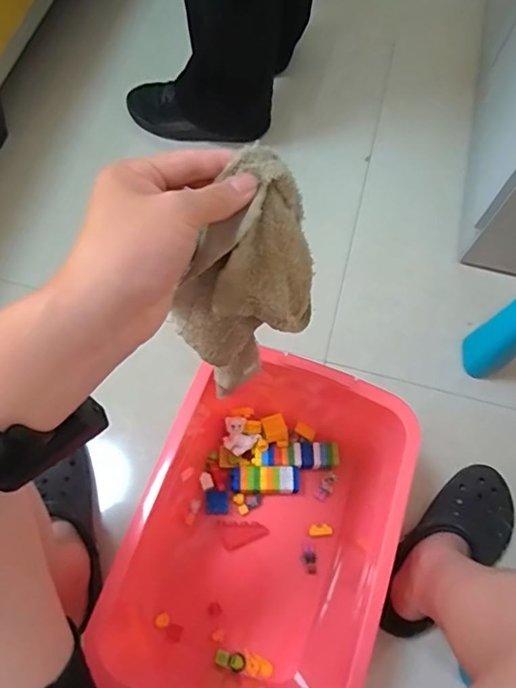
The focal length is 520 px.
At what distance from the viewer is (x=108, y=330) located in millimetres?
255

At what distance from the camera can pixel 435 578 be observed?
0.602m

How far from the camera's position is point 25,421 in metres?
0.252

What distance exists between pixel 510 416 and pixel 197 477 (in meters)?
0.517

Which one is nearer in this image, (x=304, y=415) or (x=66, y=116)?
(x=304, y=415)

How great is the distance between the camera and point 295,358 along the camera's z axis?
2.068 ft

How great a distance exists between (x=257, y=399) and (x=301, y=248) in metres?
0.455

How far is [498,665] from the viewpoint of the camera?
0.354 meters

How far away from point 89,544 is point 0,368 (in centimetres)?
53.1

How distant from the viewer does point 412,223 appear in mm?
977

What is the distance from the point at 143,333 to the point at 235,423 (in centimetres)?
47.6

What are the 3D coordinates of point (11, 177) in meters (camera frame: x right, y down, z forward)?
(-0.488, -0.330, 1.026)

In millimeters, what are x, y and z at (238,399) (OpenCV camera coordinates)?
(-29, 83, 772)

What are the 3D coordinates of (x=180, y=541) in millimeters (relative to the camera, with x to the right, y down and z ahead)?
(-111, 284, 744)

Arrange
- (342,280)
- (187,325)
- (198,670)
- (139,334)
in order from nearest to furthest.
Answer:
(139,334) → (187,325) → (198,670) → (342,280)

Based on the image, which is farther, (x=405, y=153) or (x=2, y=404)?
(x=405, y=153)

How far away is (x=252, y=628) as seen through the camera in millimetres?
713

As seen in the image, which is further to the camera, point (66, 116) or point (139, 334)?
point (66, 116)

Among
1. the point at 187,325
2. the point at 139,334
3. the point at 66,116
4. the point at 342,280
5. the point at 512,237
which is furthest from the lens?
the point at 66,116

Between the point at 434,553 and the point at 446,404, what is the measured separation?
29.9 centimetres

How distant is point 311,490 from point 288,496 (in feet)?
0.117

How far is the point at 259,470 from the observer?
751mm

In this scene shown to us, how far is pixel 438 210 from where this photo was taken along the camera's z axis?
0.979 metres
